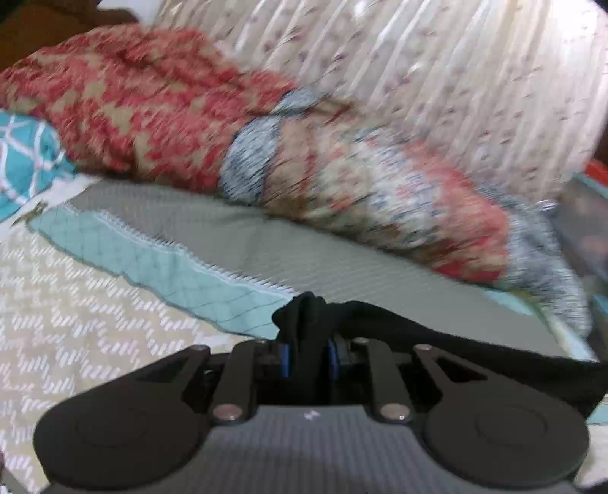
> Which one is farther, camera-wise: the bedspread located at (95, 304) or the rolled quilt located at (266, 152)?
the rolled quilt
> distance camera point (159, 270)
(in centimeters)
30.7 cm
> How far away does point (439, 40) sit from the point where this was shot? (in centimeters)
75.2 cm
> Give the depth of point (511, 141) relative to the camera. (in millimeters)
942 mm
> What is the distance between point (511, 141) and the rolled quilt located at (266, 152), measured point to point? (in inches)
44.7 in
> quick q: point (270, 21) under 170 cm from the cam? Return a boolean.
true
